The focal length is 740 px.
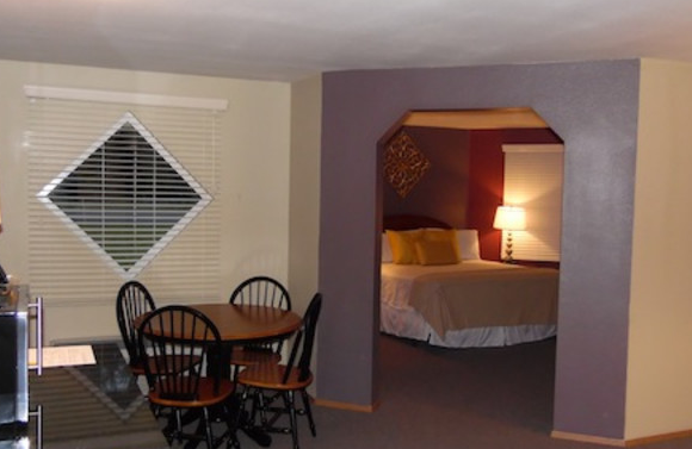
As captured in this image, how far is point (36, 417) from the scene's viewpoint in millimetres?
2135

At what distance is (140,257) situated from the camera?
16.9 feet

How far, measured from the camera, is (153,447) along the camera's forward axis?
1948 millimetres

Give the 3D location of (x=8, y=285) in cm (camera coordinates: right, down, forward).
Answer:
(-117, 21, 257)

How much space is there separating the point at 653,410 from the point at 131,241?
3539 millimetres

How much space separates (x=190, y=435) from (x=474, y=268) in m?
4.10

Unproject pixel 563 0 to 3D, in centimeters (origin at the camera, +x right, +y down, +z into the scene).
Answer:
(88, -91, 303)

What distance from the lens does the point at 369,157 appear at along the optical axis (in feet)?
15.9

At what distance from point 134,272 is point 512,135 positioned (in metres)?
5.06

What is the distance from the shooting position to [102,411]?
7.25 ft

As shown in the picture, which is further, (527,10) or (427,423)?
(427,423)

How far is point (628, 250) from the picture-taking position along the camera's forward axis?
4.37 metres

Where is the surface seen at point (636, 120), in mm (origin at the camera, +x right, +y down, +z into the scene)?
(1679, -599, 4328)

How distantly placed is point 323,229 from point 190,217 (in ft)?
3.26

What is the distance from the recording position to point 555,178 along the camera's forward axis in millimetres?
8412

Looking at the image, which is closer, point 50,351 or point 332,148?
point 50,351

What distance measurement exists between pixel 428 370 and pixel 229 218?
2065 millimetres

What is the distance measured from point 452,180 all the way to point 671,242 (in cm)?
421

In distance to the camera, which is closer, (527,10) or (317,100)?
(527,10)

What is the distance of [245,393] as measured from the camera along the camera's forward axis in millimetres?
4888

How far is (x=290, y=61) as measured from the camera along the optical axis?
178 inches
